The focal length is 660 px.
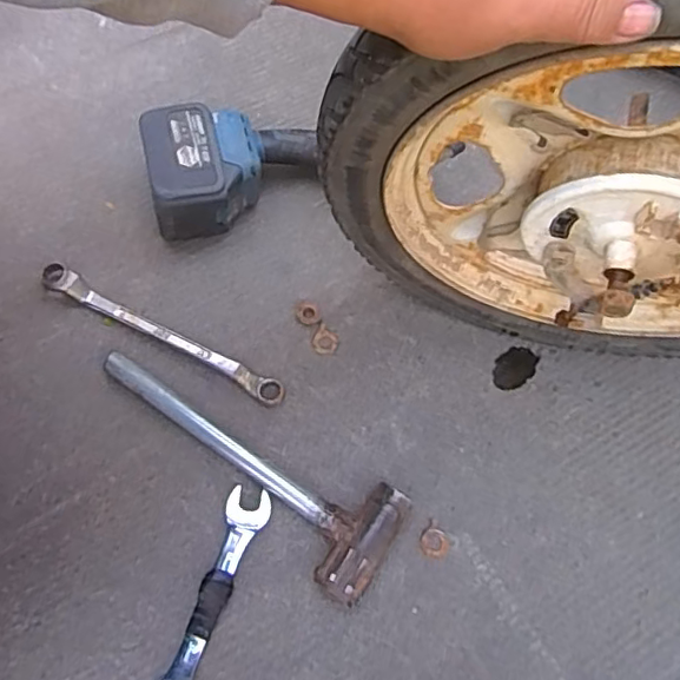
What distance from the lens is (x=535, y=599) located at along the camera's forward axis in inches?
22.16

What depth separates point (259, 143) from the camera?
63.3 centimetres

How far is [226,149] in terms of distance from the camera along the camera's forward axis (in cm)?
60.2

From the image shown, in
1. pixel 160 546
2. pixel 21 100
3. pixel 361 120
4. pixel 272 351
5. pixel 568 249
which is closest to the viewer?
pixel 361 120

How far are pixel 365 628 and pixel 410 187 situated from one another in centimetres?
35.0

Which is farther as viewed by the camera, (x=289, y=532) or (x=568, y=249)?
(x=289, y=532)

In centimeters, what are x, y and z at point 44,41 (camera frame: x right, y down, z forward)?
(-33.1, -33.4, 71.0)

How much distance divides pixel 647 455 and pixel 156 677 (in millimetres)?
464

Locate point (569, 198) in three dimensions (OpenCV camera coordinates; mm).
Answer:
(140, -87, 408)

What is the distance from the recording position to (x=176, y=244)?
0.640 metres

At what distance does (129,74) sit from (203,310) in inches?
11.73

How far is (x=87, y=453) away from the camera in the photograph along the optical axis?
565mm

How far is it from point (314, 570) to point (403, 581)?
0.077 m

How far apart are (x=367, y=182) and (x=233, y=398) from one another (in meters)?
0.246

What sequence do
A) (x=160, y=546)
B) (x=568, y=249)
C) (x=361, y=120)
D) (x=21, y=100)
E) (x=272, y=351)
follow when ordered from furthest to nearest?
(x=21, y=100)
(x=272, y=351)
(x=160, y=546)
(x=568, y=249)
(x=361, y=120)

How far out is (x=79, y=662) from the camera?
1.682 ft

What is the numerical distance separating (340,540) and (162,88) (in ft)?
1.671

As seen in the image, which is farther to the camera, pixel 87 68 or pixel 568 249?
pixel 87 68

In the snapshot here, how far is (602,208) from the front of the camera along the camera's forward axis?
411 millimetres

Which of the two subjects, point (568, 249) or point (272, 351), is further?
point (272, 351)

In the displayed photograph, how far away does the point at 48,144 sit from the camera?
0.668 m

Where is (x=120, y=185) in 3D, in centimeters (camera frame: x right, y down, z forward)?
(-22.5, -15.8, 65.8)

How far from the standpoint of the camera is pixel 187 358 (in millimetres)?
602
